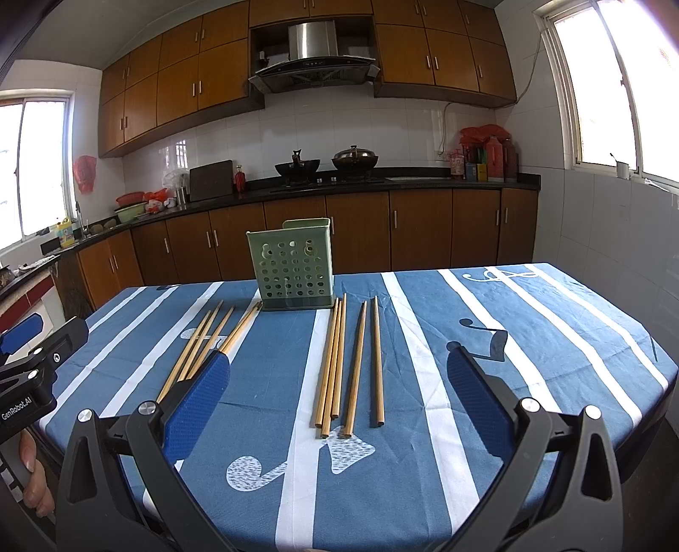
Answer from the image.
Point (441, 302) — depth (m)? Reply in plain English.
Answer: The depth of point (441, 302) is 0.44 m.
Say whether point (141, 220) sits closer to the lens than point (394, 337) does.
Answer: no
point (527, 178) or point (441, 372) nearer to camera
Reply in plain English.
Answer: Of point (527, 178) and point (441, 372), the camera is closer to point (441, 372).
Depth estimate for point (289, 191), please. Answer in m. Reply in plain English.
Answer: In camera coordinates, point (289, 191) has a depth of 1.52 m.
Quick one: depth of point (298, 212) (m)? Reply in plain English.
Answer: The distance from the camera to point (298, 212) comes out to 1.53 m.
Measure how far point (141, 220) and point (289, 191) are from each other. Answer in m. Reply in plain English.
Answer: Going straight from point (141, 220) to point (289, 191) covers 1.19 m.
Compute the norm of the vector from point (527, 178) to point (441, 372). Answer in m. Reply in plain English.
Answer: The 3D distance between point (527, 178) and point (441, 372) comes to 2.01 m.
